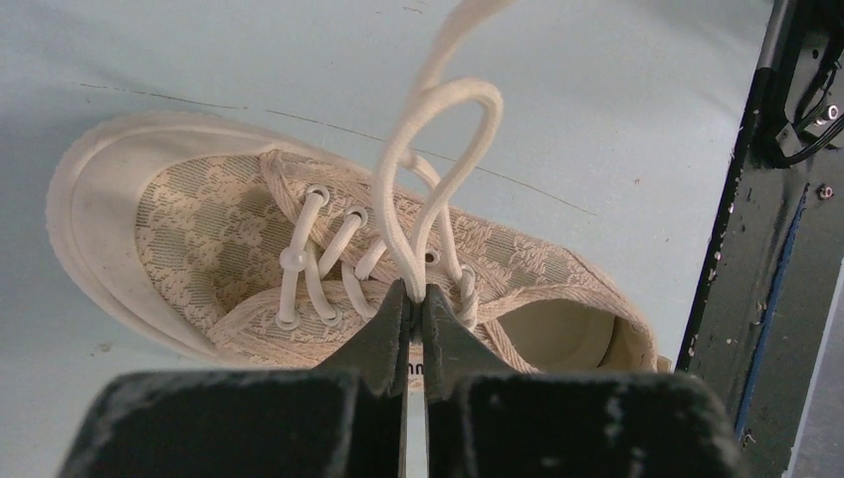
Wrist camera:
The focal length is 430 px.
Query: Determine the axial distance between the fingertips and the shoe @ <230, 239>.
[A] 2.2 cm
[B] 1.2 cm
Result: [A]
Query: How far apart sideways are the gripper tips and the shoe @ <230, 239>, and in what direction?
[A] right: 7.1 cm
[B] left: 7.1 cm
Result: [B]
